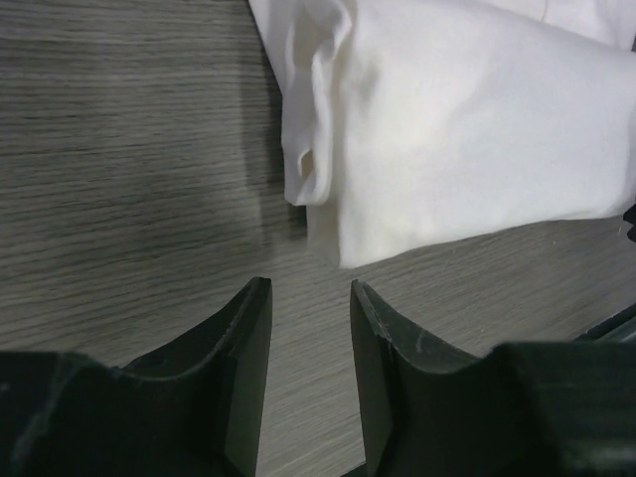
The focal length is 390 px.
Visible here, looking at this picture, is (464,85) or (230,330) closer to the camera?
(230,330)

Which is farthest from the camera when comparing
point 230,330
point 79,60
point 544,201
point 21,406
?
point 544,201

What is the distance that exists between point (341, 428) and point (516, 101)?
19.4 cm

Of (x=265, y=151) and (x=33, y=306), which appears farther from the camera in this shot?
(x=265, y=151)

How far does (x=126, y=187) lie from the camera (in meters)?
0.14

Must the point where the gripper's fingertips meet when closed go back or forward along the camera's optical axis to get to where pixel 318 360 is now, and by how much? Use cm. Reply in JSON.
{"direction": "forward", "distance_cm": 5.1}

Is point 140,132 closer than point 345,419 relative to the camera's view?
Yes

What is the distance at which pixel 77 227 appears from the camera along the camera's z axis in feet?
0.43

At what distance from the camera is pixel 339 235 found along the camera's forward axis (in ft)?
0.48

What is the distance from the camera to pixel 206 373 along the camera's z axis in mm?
64

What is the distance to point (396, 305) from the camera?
0.727 feet

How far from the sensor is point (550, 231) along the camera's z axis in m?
0.29

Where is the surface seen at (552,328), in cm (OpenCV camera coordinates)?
(20.0, 7.5, 33.1)

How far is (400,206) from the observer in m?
0.15

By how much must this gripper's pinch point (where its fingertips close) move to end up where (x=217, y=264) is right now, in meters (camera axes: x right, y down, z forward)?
(-0.038, -0.008, 0.011)

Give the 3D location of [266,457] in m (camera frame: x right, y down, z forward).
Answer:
(-0.027, 0.111, 0.198)

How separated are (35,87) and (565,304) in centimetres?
38.4

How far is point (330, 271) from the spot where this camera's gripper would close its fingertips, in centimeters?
4.3

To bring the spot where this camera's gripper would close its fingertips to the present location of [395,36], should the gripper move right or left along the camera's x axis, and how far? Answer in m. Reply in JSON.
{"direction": "right", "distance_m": 0.031}

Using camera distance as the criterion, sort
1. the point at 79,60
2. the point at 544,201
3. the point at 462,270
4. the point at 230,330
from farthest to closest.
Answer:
the point at 462,270, the point at 544,201, the point at 79,60, the point at 230,330

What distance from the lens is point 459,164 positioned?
0.17 meters

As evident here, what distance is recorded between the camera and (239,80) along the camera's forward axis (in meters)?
0.15

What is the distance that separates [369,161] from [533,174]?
10.9cm

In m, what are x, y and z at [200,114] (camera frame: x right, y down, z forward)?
(-0.044, -0.046, 0.143)

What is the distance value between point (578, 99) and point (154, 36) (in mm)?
210

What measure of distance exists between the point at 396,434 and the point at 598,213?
0.832 ft

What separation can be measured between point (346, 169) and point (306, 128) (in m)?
0.02
